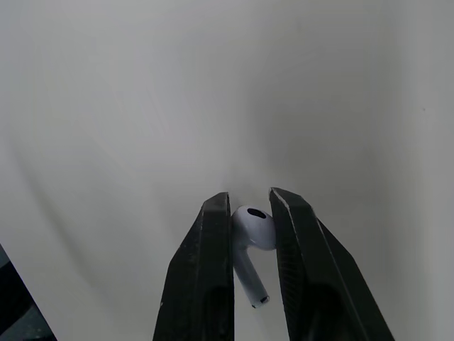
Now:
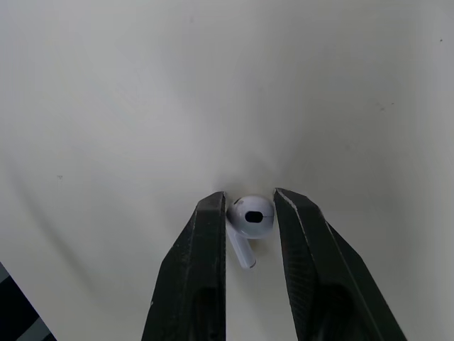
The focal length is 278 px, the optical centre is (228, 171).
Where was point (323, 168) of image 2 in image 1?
[319, 203]
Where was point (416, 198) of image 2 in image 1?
[401, 235]
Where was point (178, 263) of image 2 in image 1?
on the gripper
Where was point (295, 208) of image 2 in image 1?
on the gripper
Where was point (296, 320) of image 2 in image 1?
on the gripper
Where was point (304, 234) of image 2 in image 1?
on the gripper
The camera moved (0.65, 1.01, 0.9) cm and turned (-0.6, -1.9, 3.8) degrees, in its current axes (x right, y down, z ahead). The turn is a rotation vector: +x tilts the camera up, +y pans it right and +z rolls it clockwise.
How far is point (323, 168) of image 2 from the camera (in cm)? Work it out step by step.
In image 1: (319, 203)
Lens distortion: small
Without the rotation = (319, 203) rotated by (0.6, 1.9, -3.8) degrees = (331, 194)
Shift in y = 194 - 168 = 26 px
Pixels from centre = 194 - 171 = 23 px
Depth = (focal length * move down - pixels from centre * move ahead) / shift = (278 * 1.01 - 23 * 0.9) / 26 = (280.78 - 20.7) / 26 = 260.08 / 26 = 10.0 cm
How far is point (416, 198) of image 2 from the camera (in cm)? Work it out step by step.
In image 1: (401, 235)
Lens distortion: small
Without the rotation = (401, 235) rotated by (0.6, 1.9, -3.8) degrees = (418, 221)
Shift in y = 221 - 198 = 23 px
Pixels from centre = 221 - 171 = 50 px
Depth = (focal length * move down - pixels from centre * move ahead) / shift = (278 * 1.01 - 50 * 0.9) / 23 = (280.78 - 45) / 23 = 235.78 / 23 = 10.3 cm
